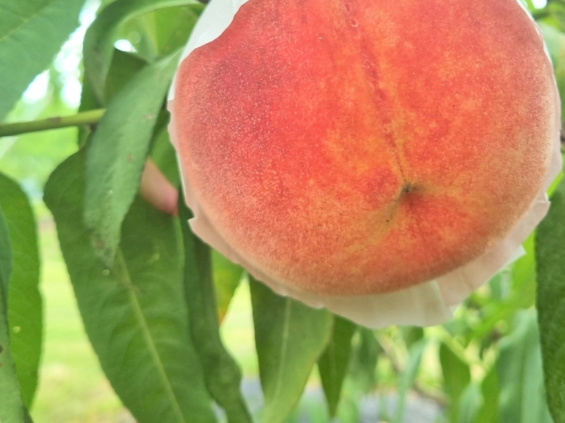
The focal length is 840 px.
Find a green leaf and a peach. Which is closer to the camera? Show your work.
Green leaf: at (209, 334), depth ≈ 20.8 cm
Peach: at (365, 123), depth ≈ 16.1 cm
Compare the depths: 16.1 < 20.8
Answer: peach
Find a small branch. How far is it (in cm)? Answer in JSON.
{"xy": [47, 124], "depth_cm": 20.9}
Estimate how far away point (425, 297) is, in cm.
19.7
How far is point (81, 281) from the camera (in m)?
0.207
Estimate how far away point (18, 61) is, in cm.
18.9
